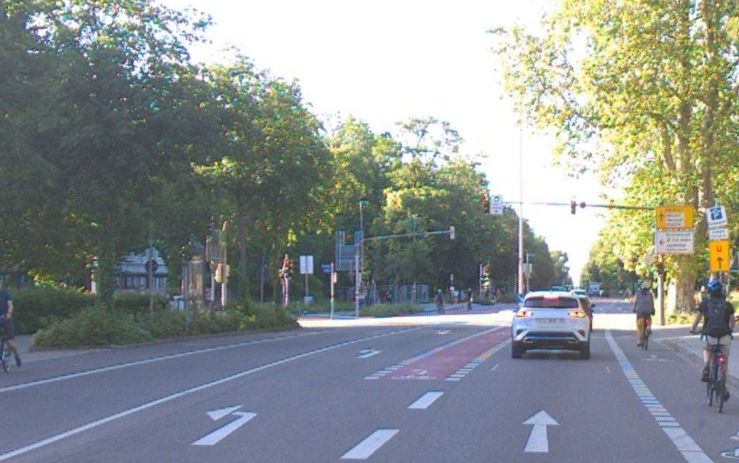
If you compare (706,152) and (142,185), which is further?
(706,152)

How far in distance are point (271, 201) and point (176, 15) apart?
17492 millimetres

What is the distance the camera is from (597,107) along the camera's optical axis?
6343 centimetres

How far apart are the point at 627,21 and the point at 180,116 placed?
79.3ft

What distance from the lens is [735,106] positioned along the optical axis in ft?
215

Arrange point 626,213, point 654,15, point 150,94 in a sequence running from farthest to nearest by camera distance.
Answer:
point 626,213, point 654,15, point 150,94

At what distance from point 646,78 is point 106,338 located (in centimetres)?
3042

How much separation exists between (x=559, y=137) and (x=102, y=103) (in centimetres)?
3263

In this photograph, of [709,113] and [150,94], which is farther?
[709,113]

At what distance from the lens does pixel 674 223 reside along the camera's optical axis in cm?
6834

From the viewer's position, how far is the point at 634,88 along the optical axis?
6284 cm

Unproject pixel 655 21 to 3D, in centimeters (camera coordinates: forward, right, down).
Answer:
(6006, 1179, -831)

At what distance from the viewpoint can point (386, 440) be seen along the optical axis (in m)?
15.5

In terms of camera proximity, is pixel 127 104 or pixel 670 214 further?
pixel 670 214

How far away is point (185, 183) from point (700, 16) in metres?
24.3

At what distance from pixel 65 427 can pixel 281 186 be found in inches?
1720

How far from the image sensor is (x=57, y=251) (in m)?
61.3

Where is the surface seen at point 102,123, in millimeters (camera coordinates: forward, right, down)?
(42329, -7420, -2883)

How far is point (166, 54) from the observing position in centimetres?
4386

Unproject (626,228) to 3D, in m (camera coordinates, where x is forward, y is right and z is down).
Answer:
(73.56, 12.98, -0.17)

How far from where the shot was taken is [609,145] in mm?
66061

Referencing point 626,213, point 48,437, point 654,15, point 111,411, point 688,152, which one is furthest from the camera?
point 626,213

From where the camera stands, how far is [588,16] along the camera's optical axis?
62.5 metres
